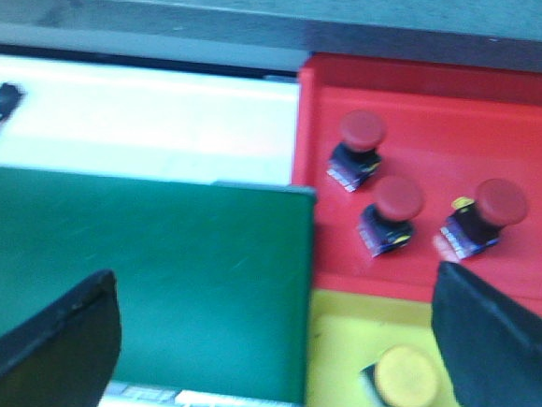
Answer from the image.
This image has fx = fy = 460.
1. If the gripper stays put, must the yellow button at [406, 378] move to the right to align with it? Answer yes or no.
No.
2. The yellow tray at [354, 327] is the goal: which vertical direction on screen gets the red-capped button at [363, 127] there?
down
3. Moving the red-capped button at [363, 127] horizontally to reach the red tray at [466, 125]: right or left?
right
4. What depth direction, closer to the camera or farther from it, takes the yellow button at [406, 378] to the red tray at [466, 125]?
farther
